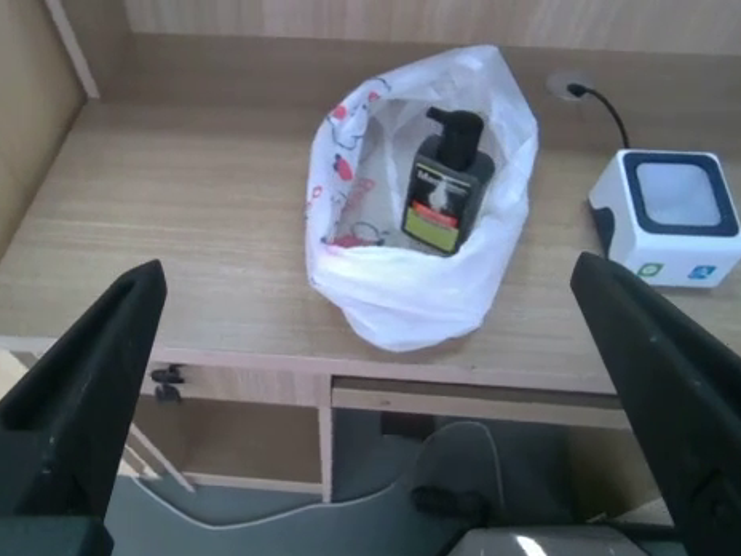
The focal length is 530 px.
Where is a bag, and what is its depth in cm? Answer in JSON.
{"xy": [411, 296], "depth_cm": 39.5}
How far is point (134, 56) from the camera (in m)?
0.68
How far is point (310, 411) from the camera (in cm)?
103.4
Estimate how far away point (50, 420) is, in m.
0.09
